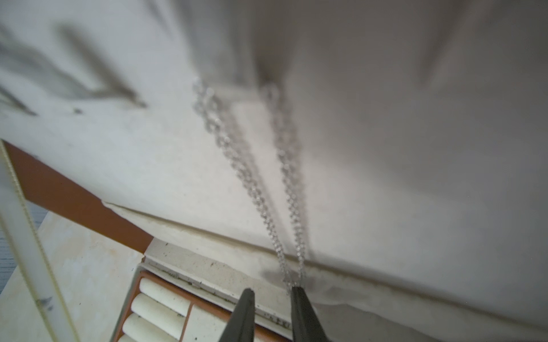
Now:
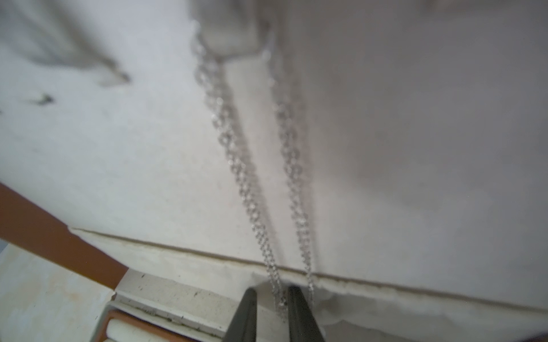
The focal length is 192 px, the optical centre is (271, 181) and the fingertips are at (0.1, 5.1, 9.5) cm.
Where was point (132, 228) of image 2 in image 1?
[155, 208]
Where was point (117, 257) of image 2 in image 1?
[144, 229]
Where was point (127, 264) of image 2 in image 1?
[153, 234]
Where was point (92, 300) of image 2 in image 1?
[127, 255]
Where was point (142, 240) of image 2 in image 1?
[164, 218]
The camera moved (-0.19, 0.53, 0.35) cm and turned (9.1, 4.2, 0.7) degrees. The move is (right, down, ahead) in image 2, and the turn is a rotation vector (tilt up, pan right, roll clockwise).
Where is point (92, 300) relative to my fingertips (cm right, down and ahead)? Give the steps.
Match in image 1: (127, 255)
Lens distortion: small
With the camera's turn undone = (127, 255) rotated by (-9.1, -4.2, -0.7) degrees = (91, 301)
Disparity in x = 91 - 92 = -1 px, too small to triangulate
Estimated depth ~ 22.6 cm
Right of the camera ~ -21.2 cm
Down from the camera ~ 13.0 cm
From the fingertips = (right, down, depth) - fingertips = (-21.2, 13.0, 22.6) - (0.1, 5.1, 9.5) = (-21.3, 7.9, 13.1) cm
Between the fingers? no
